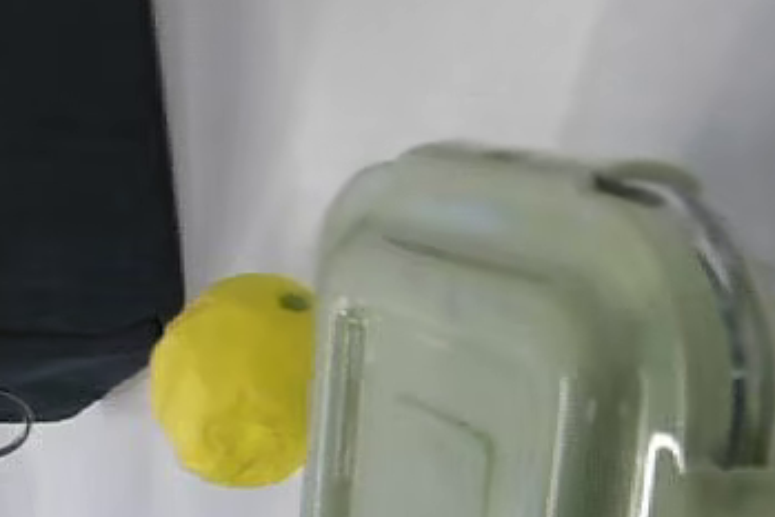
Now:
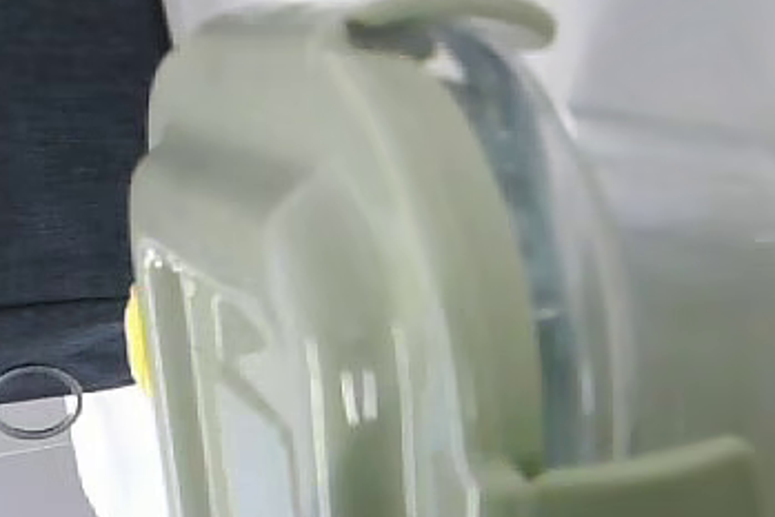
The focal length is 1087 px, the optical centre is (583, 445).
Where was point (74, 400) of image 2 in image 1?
[22, 428]
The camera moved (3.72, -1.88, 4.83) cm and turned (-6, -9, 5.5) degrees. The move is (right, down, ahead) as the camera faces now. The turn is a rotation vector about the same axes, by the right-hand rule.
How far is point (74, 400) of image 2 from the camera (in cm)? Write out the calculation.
Same point in image 1: (22, 428)
Lens distortion: small
Without the rotation = (22, 428) rotated by (6, 9, -5.5) degrees = (217, 361)
Disparity in x = 217 − 74 = 143 px
Pixels from centre = 217 − 583 = -366 px
Depth = (focal length × move right − pixels from centre × move ahead) / disparity = (1087 × 3.72 − (-366) × 4.83) / 143 = (4043.64 − (-1767.78)) / 143 = 5811.42 / 143 = 40.6 cm
